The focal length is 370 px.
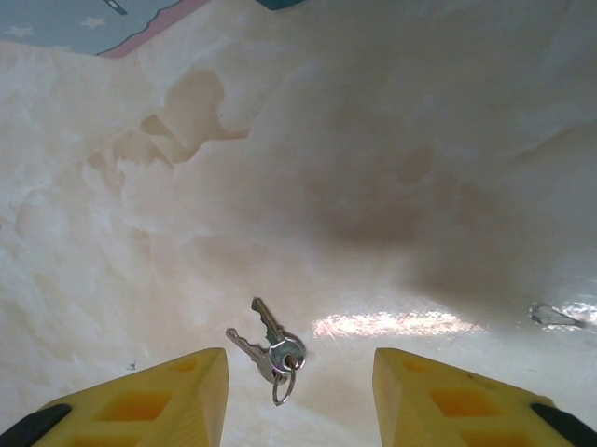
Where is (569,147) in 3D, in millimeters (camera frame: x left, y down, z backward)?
(-65, -19, -87)

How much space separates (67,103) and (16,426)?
135 millimetres

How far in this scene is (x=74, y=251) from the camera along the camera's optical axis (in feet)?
0.579

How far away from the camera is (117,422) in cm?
5.9

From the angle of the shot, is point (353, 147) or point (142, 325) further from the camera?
point (142, 325)

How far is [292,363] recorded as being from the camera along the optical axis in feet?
0.454

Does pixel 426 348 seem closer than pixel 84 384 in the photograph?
Yes

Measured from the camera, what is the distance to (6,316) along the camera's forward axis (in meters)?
0.220

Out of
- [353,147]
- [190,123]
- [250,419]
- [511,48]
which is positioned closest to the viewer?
[511,48]

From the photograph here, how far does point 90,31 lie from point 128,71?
0.025 meters

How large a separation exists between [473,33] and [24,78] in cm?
17.7

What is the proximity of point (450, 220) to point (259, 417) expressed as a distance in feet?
0.375

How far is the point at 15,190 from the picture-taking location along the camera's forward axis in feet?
0.600

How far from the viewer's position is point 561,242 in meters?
0.093

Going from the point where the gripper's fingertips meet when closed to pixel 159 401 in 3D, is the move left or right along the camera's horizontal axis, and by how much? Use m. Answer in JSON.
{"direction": "left", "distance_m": 0.027}

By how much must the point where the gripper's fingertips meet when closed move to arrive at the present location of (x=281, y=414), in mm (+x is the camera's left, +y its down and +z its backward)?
(8, 42, -56)

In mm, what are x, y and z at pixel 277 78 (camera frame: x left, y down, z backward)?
(7, -46, -112)

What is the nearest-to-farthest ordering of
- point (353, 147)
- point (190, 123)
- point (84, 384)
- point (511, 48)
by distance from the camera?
point (511, 48)
point (353, 147)
point (190, 123)
point (84, 384)

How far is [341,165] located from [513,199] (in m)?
0.048

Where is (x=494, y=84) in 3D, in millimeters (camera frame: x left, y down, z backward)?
(-49, -36, -90)

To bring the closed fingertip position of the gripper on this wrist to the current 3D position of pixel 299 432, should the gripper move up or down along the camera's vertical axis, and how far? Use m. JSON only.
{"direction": "down", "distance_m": 0.048}

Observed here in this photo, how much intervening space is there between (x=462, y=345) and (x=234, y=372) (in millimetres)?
91

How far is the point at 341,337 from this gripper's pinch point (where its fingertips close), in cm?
3.7

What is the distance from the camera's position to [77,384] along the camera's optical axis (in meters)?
0.207

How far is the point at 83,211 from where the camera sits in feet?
0.544

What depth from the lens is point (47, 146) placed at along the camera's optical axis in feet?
0.539
